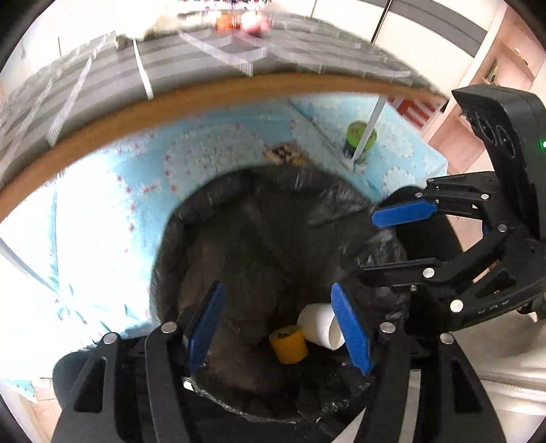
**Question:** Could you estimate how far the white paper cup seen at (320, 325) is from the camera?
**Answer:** 23.9 centimeters

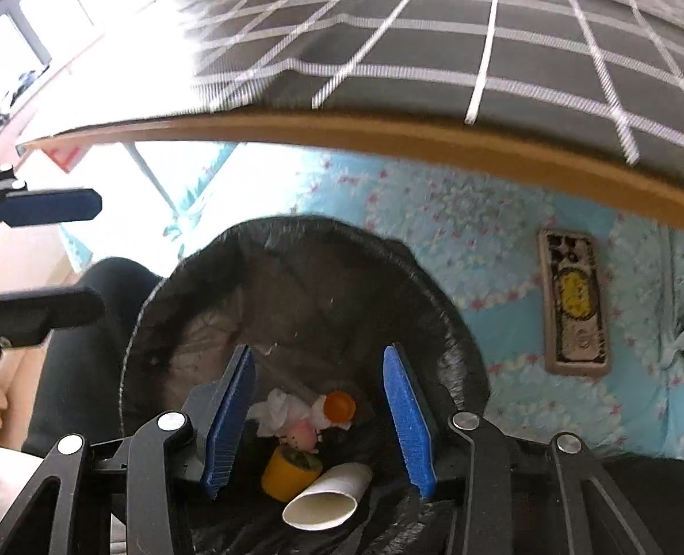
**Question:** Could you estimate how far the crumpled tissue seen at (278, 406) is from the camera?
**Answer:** 32.0 centimeters

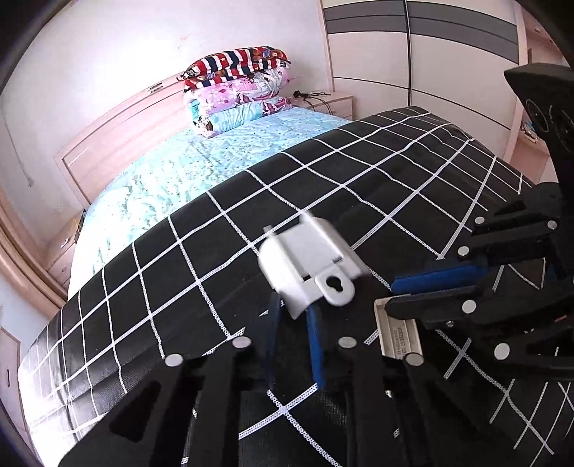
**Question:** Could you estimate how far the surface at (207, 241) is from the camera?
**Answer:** 17.3 centimeters

